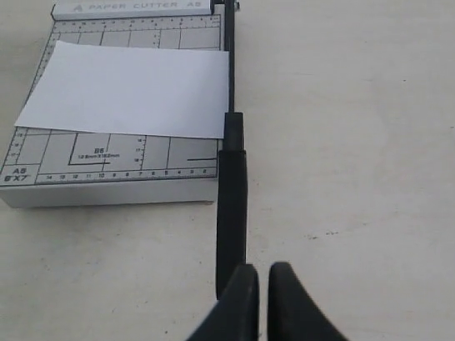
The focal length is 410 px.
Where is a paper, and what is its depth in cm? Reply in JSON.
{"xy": [158, 92], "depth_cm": 37.3}
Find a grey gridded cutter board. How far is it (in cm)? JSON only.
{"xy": [52, 167], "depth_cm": 33.1}
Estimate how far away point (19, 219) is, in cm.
34.6
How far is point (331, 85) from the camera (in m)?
0.425
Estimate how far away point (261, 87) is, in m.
0.425
